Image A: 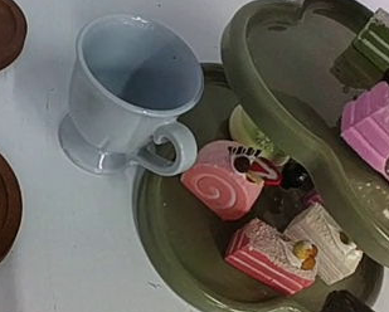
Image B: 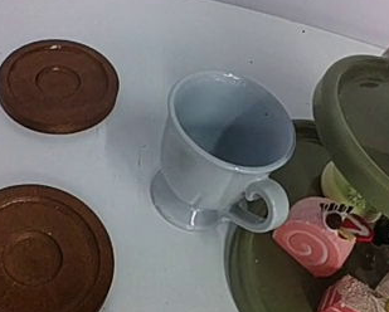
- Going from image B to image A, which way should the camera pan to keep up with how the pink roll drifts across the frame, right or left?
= left
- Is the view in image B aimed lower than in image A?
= no
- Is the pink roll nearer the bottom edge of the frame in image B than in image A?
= yes
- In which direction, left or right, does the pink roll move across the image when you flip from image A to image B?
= right
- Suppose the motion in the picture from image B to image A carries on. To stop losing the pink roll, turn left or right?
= left
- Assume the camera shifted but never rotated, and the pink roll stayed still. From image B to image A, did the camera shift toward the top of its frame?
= no
